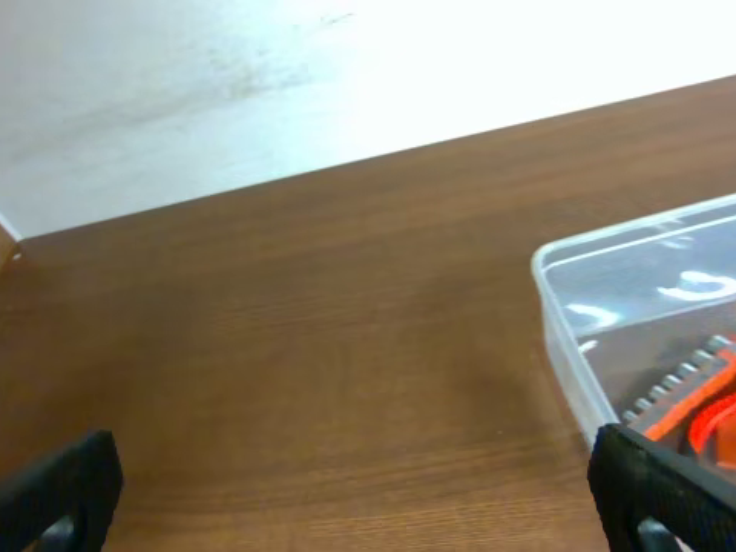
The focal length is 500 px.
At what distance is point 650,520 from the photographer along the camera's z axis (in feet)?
0.265

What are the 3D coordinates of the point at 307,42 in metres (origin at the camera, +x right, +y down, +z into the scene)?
(-0.066, -0.254, 0.537)

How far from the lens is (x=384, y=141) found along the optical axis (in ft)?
2.051

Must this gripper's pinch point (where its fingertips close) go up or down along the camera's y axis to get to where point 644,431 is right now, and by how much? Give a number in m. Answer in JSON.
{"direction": "down", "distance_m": 0.064}

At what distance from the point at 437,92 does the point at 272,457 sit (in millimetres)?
435

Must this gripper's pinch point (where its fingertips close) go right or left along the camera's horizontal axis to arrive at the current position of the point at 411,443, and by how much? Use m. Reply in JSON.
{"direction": "right", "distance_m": 0.034}

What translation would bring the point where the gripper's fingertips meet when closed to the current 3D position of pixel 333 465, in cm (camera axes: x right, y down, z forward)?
(-2.3, 10.6, 27.1)

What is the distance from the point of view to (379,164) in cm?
62.0

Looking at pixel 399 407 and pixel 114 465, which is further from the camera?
pixel 399 407

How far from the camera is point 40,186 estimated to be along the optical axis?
654 millimetres

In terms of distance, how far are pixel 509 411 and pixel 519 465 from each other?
0.040 m

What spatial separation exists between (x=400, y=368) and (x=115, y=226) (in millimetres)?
476

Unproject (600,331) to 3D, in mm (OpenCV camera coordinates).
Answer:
(180, 43, 387)

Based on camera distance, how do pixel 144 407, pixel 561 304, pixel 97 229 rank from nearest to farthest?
pixel 561 304 → pixel 144 407 → pixel 97 229

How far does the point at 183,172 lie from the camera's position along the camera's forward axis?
2.122 feet

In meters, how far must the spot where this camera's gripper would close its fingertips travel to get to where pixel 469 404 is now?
0.297

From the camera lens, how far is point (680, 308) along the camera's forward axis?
1.252 ft

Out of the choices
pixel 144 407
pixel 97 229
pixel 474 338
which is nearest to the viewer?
pixel 474 338

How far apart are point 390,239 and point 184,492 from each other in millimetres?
298

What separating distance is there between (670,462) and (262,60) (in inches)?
22.35

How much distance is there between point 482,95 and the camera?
0.585 metres

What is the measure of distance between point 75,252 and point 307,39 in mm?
408

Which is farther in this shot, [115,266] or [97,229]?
[97,229]

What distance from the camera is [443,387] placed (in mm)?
389

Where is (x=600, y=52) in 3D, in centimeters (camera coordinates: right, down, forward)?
(25.8, -24.8, 55.4)

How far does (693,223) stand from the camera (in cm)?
32.1
